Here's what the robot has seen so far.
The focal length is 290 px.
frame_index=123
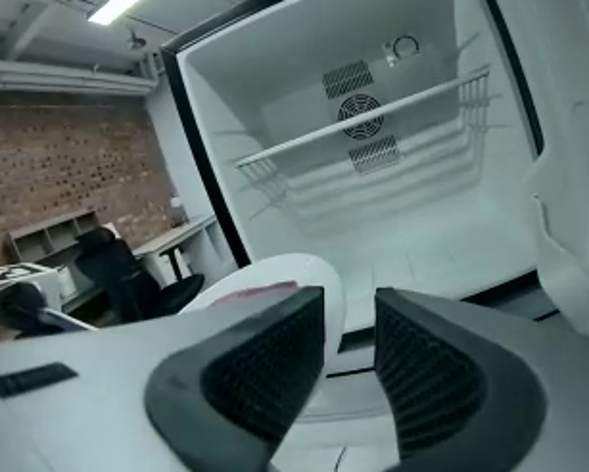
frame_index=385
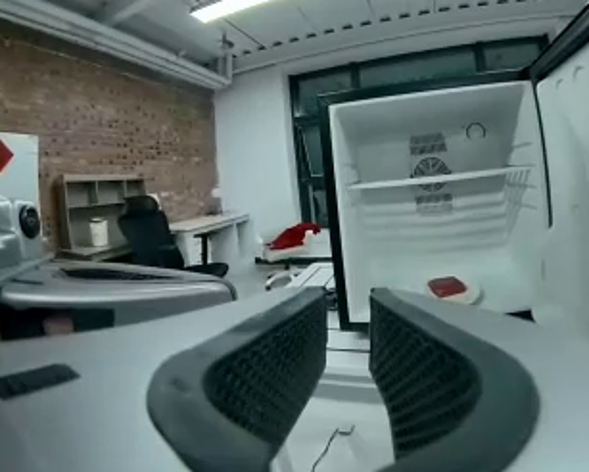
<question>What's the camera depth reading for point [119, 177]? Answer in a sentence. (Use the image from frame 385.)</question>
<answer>The depth is 255.2 centimetres.</answer>
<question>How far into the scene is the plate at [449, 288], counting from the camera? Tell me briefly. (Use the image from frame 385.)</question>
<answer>Depth: 56.5 centimetres.</answer>
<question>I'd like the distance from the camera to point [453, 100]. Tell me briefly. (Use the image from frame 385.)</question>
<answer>43.9 centimetres from the camera.</answer>
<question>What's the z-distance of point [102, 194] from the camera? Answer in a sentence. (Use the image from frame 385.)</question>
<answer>It's roughly 242.6 centimetres from the lens.</answer>
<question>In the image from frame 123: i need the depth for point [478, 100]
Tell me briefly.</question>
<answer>Approximately 32.3 centimetres.</answer>
